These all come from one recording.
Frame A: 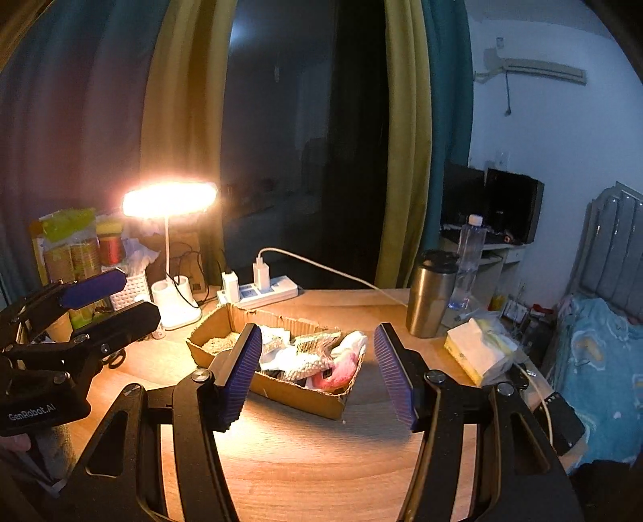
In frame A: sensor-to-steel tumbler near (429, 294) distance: 0.416 metres
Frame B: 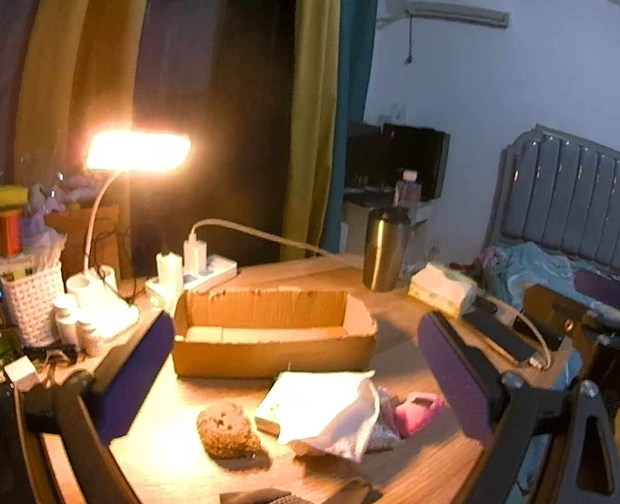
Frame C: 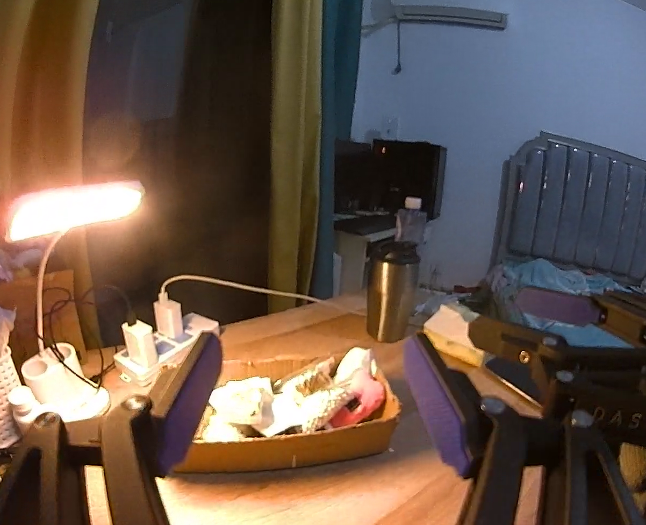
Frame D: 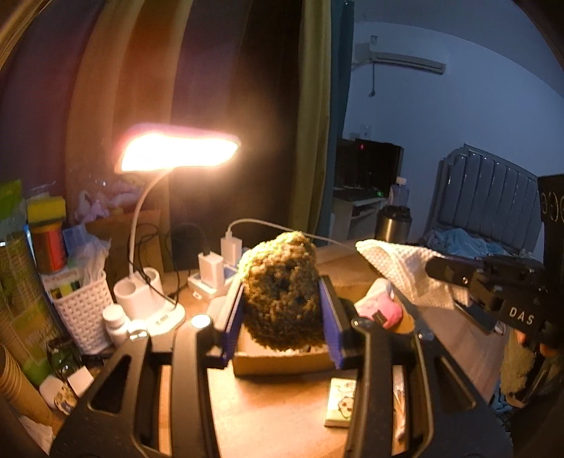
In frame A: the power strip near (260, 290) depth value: 0.576 metres
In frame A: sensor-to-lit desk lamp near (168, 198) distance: 0.312 metres
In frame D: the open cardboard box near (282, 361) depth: 0.218 metres
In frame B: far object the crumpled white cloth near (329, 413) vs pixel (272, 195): Pixel (272, 195)
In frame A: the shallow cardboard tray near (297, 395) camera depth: 0.285 metres
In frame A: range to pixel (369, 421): 0.291 metres
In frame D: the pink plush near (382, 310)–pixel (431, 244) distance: 1.594 metres
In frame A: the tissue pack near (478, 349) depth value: 0.335 metres
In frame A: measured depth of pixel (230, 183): 0.756 metres
